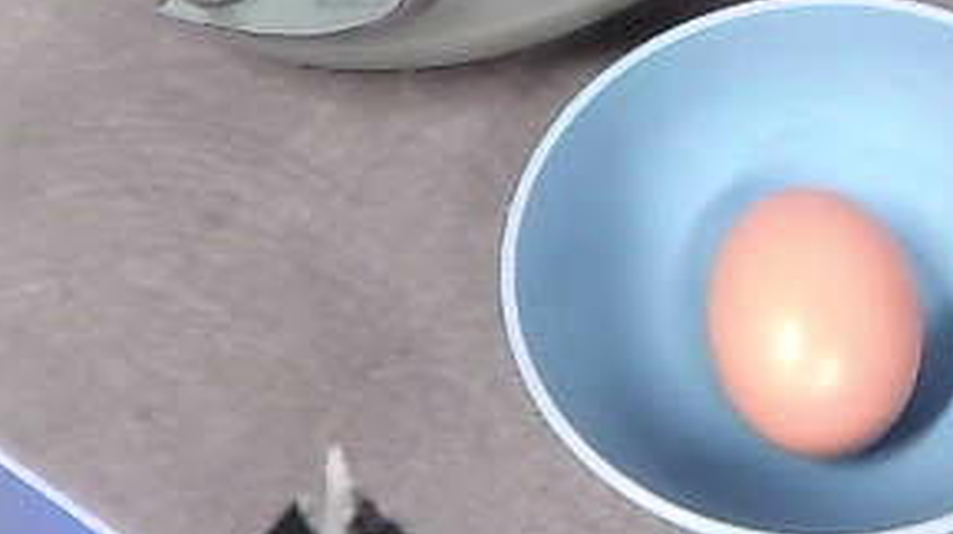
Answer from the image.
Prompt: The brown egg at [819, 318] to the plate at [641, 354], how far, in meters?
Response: about 0.044 m

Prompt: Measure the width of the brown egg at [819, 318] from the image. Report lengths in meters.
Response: about 0.043 m

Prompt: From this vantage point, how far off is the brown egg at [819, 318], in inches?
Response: about 11.9 in

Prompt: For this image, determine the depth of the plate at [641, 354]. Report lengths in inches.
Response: about 13.1 in

